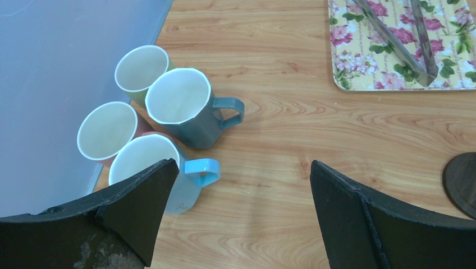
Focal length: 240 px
Operator: Which way — left or right — should the gripper slide to line up with the mug near (184,106)?
Robot: Left.
Operator: Is the dark coaster near (460,168) inside the sphere of radius 23 cm centered on the gripper fingertips? Answer yes or no.
Robot: No.
Operator: The mug near (184,106) won't move. To reach it, does the dark coaster near (460,168) go up or down in the image?
Robot: Up.
